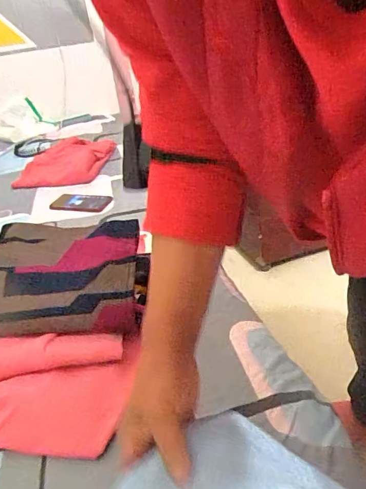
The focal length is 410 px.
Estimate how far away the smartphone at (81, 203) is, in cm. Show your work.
Opposite edges: (52, 202), (108, 205)
Real size across the view ≈ 15.2 cm
Size in the image = √((108 − 52)² + (205 − 202)²) = 56 px
Depth = focal length × real size ÷ size in the image = 410 × 15.2 ÷ 56 = 111.3 cm
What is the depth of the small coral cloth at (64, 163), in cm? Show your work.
Opposite edges: (11, 186), (116, 144)
Real size across the view ≈ 37.3 cm
Size in the image = √((116 − 11)² + (186 − 144)²) = 113 px
Depth = focal length × real size ÷ size in the image = 410 × 37.3 ÷ 113 = 135.3 cm
